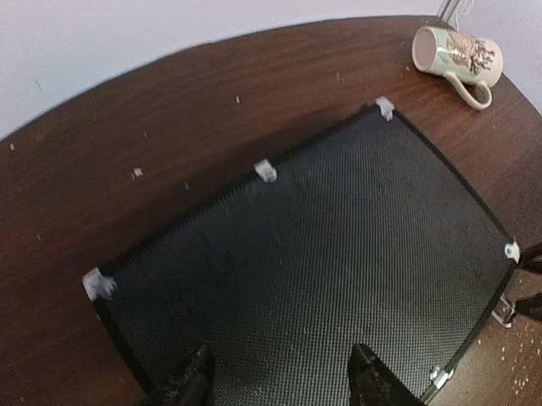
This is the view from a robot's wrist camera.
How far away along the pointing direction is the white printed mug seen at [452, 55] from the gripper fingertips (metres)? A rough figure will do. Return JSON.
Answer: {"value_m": 0.33}
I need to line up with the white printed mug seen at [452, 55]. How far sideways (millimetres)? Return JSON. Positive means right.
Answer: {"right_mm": 254}
